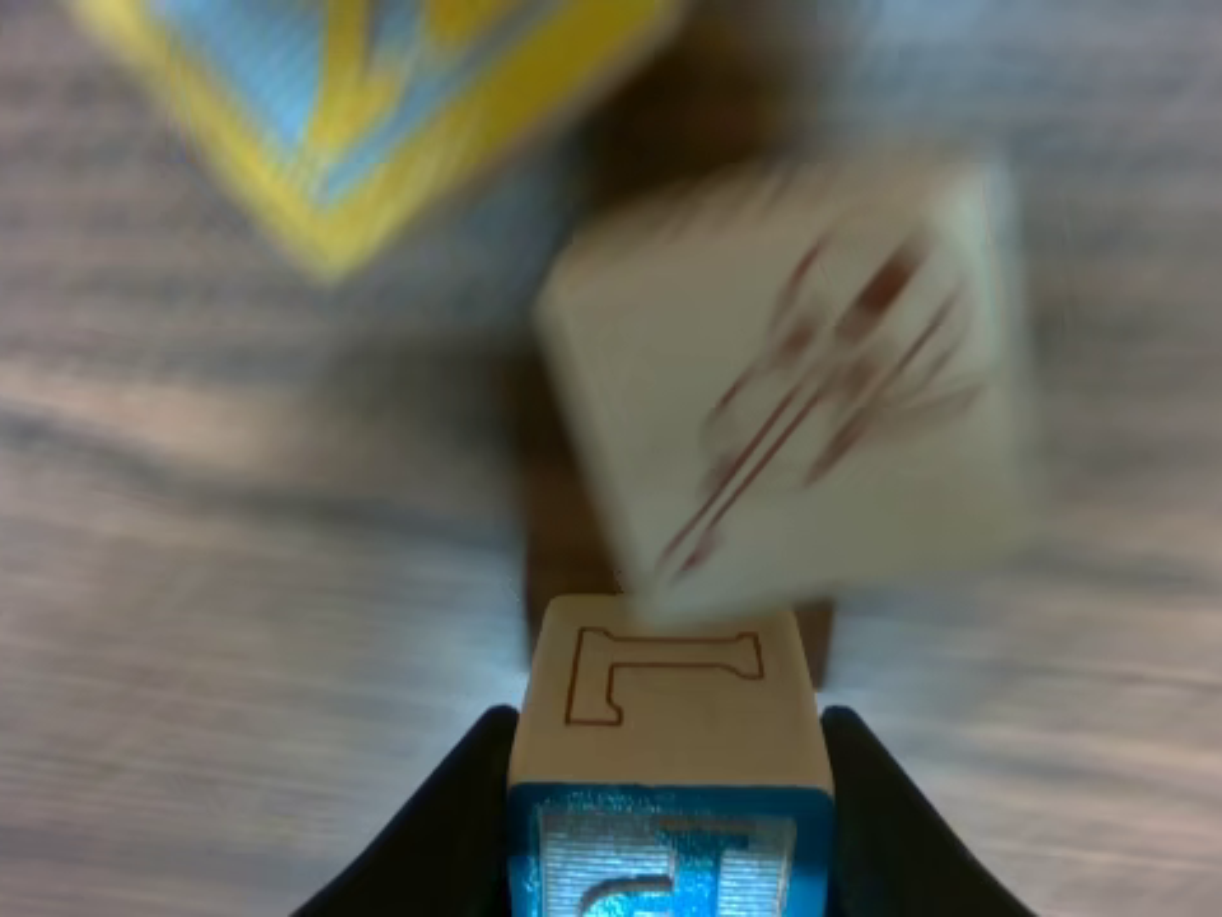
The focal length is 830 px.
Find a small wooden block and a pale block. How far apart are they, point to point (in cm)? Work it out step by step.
Small wooden block: pixel (668, 775), depth ≈ 7.1 cm
Pale block: pixel (787, 355), depth ≈ 5.7 cm
Offset in the image plane ≈ 3.5 cm
Depth offset = 7.1 − 5.7 = 1.4 cm
Total distance = √(offset in the image plane² + depth offset²) = √(3.5² + 1.4²) = 3.8 cm
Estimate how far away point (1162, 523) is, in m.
0.094
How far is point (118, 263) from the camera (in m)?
0.086
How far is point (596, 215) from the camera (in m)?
0.082
